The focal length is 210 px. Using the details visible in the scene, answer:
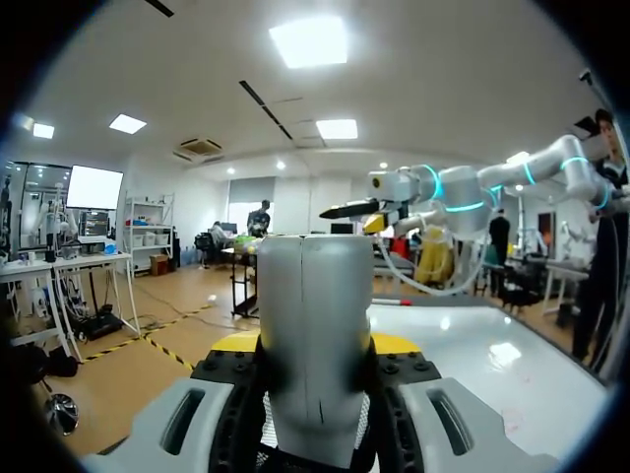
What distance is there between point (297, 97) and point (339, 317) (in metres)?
2.775

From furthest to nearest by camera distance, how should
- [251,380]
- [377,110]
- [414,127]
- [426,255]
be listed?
[426,255]
[414,127]
[377,110]
[251,380]

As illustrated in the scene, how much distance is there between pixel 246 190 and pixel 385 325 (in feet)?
17.639

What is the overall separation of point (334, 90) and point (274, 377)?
2.659 m

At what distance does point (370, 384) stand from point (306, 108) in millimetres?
3011

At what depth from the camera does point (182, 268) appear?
402.6 centimetres

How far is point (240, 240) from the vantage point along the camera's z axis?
7.117 feet

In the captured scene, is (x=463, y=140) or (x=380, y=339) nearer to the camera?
(x=380, y=339)

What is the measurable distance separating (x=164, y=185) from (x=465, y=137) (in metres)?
6.044

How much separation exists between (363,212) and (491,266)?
2178mm

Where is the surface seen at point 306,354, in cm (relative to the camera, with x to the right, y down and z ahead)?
(-0.5, 4.3, 7.3)

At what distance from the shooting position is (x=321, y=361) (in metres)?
0.073

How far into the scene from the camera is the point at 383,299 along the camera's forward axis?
24.82 inches

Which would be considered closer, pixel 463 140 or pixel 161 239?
pixel 463 140

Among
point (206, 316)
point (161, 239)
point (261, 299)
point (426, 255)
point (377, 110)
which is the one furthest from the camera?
point (161, 239)

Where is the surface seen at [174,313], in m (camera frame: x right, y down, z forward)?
(-1.641, 0.788, 1.842)

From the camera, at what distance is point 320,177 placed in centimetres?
477.5

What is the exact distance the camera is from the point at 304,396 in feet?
0.238

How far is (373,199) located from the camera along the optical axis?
46.1 cm

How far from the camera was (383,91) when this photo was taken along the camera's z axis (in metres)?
1.875

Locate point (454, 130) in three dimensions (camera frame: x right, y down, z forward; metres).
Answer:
(2.046, -1.731, 2.348)

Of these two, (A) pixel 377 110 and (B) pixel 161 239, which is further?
(B) pixel 161 239

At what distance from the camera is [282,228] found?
494.7 centimetres
